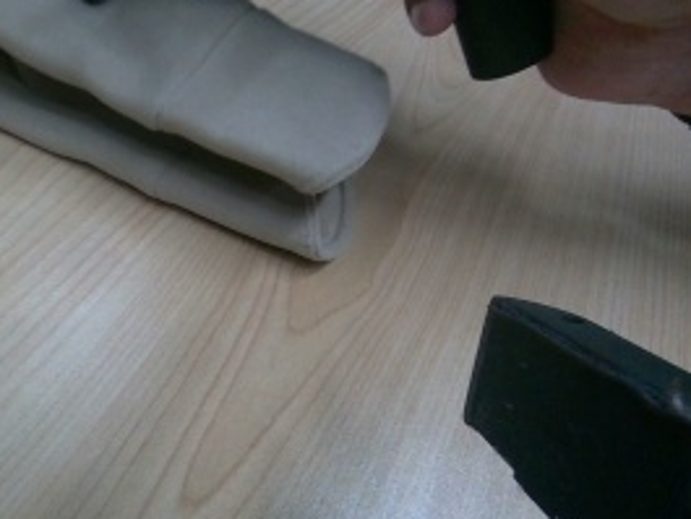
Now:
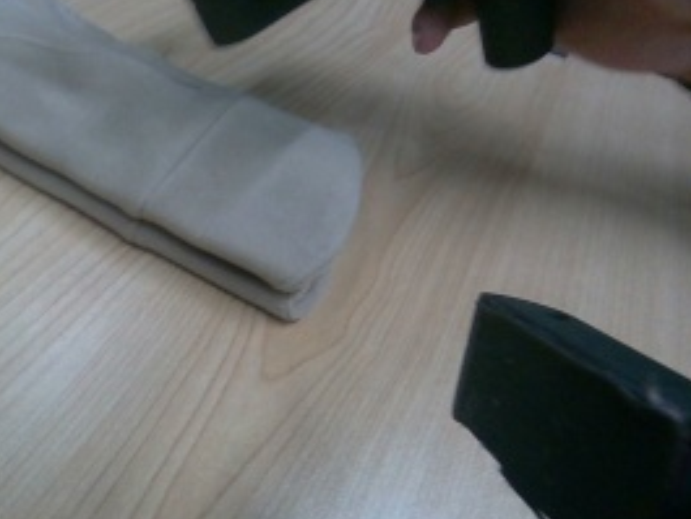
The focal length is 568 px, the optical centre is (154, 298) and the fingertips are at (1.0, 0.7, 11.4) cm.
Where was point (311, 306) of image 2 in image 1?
[335, 258]
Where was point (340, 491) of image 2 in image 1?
[373, 437]
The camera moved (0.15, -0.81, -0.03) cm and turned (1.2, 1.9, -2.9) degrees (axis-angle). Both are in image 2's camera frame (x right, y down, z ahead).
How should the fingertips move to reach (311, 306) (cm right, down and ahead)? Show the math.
In image 1: (335, 258)
Lens distortion: small
Without the rotation = (335, 258) rotated by (-1.2, -1.9, 2.9) degrees = (316, 279)
Parallax in y = 279 - 306 = -27 px
Pixels from centre = 279 - 298 = -19 px
Depth = (focal length × move down - pixels from centre × move ahead) / parallax = (568 × (-0.81) - (-19) × (-0.03)) / (-27) = (-460.08 - 0.57) / (-27) = -460.65 / (-27) = 17.1 cm
Right of the camera = (x - centre x) × depth / focal length = (311 - 154) × 17.1 / 568 = 4.7 cm
Down from the camera = (y - centre y) × depth / focal length = (306 - 298) × 17.1 / 568 = 0.2 cm
From the fingertips = (right, down, depth) - fingertips = (4.7, 0.2, 17.1) - (1.0, 0.7, 11.4) = (3.7, -0.5, 5.7) cm
Between the fingers? no
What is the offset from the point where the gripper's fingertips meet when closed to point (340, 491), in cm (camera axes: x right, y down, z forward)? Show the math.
In image 1: (373, 437)
Lens distortion: small
Without the rotation = (373, 437) rotated by (-1.2, -1.9, 2.9) degrees = (345, 458)
Parallax in y = 458 - 491 = -33 px
Pixels from centre = 458 - 298 = 160 px
Depth = (focal length × move down - pixels from centre × move ahead) / parallax = (568 × (-0.81) - 160 × (-0.03)) / (-33) = (-460.08 - (-4.8)) / (-33) = -455.28 / (-33) = 13.8 cm
Right of the camera = (x - centre x) × depth / focal length = (340 - 154) × 13.8 / 568 = 4.5 cm
Down from the camera = (y - centre y) × depth / focal length = (491 - 298) × 13.8 / 568 = 4.7 cm
From the fingertips = (right, down, depth) - fingertips = (4.5, 4.7, 13.8) - (1.0, 0.7, 11.4) = (3.5, 4.0, 2.4) cm
Between the fingers? no
